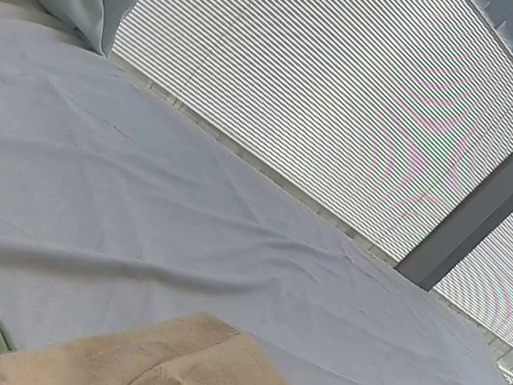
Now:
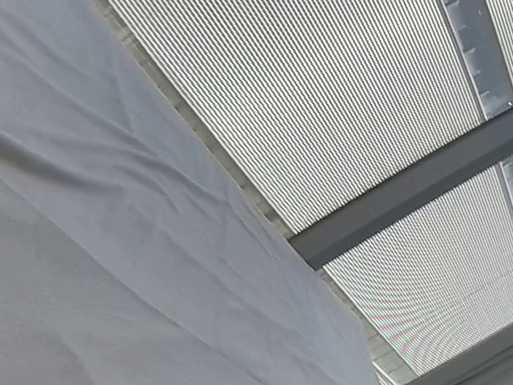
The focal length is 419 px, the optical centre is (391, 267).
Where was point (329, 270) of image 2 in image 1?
[439, 289]
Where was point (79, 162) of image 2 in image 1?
[239, 270]
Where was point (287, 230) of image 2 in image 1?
[392, 261]
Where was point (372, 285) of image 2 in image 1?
[481, 293]
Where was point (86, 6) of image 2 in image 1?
[176, 118]
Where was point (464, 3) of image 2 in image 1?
[505, 13]
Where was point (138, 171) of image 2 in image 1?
[278, 258]
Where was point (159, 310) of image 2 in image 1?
[339, 374]
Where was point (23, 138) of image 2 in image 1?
[195, 267]
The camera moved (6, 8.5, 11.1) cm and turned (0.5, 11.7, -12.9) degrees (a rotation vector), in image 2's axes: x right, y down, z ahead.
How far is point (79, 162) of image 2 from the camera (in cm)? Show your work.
Match in image 1: (239, 270)
Lens distortion: too large to triangulate
Estimated depth ~ 49.4 cm
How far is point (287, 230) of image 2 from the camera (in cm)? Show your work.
Match in image 1: (392, 261)
Lens distortion: small
Without the rotation = (392, 261) rotated by (-0.5, -11.7, 12.9) degrees = (307, 255)
Disparity in y = 255 - 230 = 25 px
Pixels from centre = 255 - 267 = -12 px
Depth = (focal length * move down - pixels from centre * move ahead) / disparity = (419 * 8.5 - (-12) * 11.1) / 25 = (3561.5 - (-133.2)) / 25 = 3694.7 / 25 = 147.8 cm
